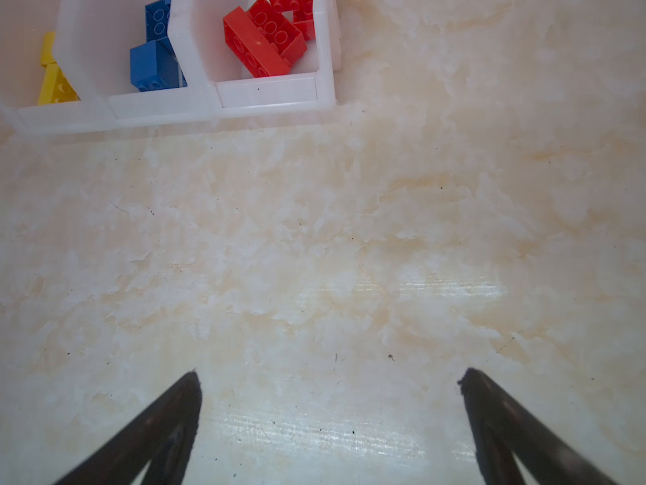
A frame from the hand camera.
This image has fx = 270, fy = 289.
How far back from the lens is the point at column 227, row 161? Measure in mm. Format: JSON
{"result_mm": 282}
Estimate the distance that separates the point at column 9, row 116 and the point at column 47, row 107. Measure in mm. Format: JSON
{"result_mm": 51}
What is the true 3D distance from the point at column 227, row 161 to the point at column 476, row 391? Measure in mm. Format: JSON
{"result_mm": 275}
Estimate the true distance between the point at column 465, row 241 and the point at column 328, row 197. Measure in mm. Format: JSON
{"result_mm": 123}
